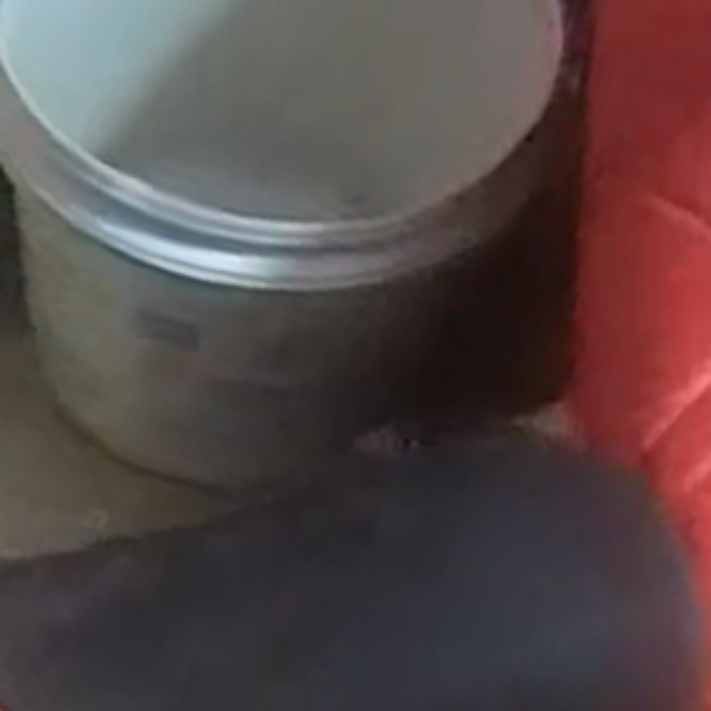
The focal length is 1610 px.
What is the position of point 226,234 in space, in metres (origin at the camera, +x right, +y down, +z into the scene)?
(-0.055, -0.052, 0.679)

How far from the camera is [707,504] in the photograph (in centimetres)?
41.8

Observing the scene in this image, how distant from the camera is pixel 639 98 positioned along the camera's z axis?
54.9 cm

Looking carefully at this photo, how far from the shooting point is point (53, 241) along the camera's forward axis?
0.75 meters

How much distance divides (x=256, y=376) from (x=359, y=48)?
22.5 cm

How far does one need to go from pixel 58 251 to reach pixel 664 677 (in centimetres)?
46.2

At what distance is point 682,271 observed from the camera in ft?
1.53

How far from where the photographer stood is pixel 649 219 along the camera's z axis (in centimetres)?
49.1

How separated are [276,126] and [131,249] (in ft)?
0.91

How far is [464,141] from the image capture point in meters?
0.94

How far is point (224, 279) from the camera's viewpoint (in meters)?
0.69

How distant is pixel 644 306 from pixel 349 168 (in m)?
0.52

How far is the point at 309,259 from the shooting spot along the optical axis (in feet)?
2.22

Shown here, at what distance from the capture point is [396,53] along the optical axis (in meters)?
0.90

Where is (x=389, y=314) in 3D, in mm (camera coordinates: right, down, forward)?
(14, -18, 704)

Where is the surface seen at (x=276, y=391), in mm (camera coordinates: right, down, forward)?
(-40, 18, 802)

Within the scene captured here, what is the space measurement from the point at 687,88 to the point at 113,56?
489 millimetres
